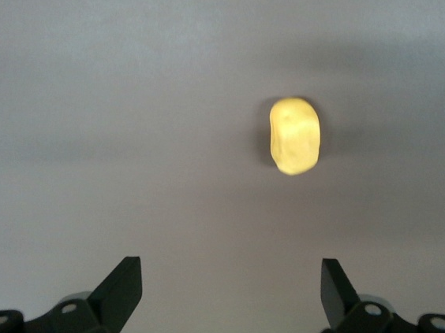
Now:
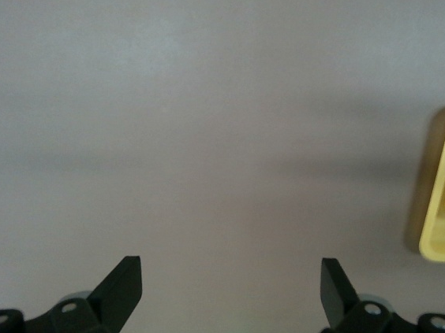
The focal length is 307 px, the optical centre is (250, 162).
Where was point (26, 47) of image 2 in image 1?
[27, 62]
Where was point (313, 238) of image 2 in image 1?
[379, 264]
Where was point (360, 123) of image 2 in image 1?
[444, 133]
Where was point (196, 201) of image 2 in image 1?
[243, 231]
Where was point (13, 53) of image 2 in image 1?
[11, 70]
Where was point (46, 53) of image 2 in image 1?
[53, 67]
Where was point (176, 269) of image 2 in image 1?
[222, 302]
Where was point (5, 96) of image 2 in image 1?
[9, 122]
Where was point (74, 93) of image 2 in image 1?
[91, 114]
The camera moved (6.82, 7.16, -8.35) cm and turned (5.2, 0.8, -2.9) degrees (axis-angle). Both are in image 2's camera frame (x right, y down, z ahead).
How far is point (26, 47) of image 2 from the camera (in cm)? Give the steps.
In image 1: (27, 62)
Lens distortion: small
Without the rotation = (27, 62) rotated by (-5.2, -0.8, 2.9) degrees = (31, 80)
Disparity in y = 80 - 47 = 33 px
Pixels from centre = 80 - 162 = -82 px
Depth = (focal length * move down - pixels from centre * move ahead) / disparity = (307 * 7.16 - (-82) * (-8.35)) / 33 = (2198.12 - 684.7) / 33 = 1513.42 / 33 = 45.9 cm
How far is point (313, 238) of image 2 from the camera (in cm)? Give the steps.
In image 1: (379, 264)
Lens distortion: small
Without the rotation = (379, 264) rotated by (-5.2, -0.8, 2.9) degrees = (372, 302)
Disparity in y = 302 - 238 = 64 px
Pixels from centre = 302 - 162 = 140 px
Depth = (focal length * move down - pixels from centre * move ahead) / disparity = (307 * 7.16 - 140 * (-8.35)) / 64 = (2198.12 - (-1169)) / 64 = 3367.12 / 64 = 52.6 cm
